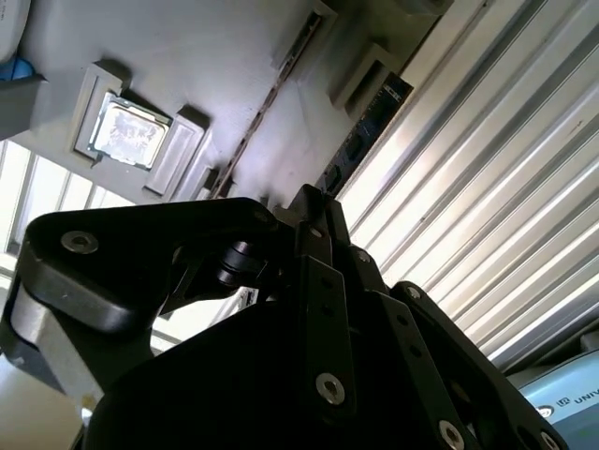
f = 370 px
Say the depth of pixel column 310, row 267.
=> 93 mm.
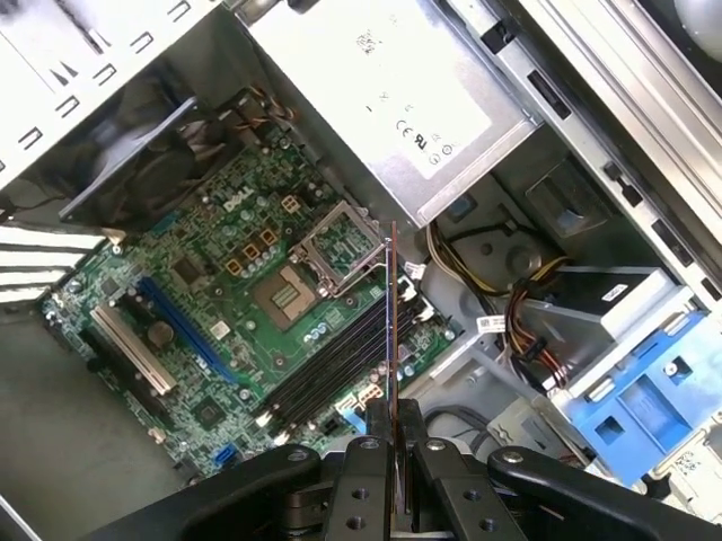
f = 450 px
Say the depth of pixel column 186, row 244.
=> 359 mm.
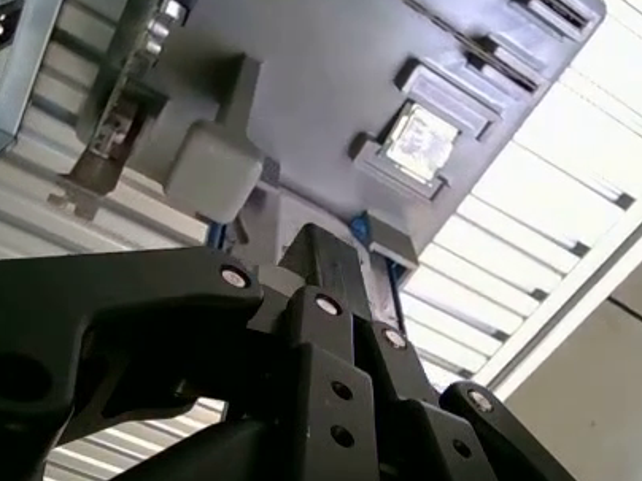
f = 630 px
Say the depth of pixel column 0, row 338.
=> 71 mm.
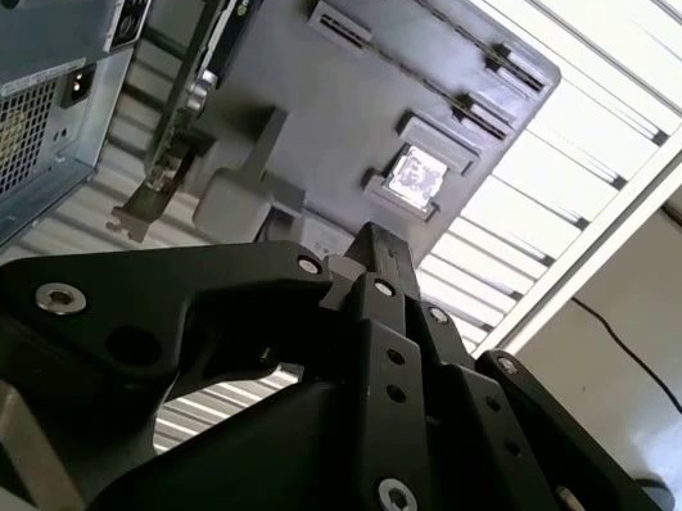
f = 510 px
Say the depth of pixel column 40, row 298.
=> 70 mm.
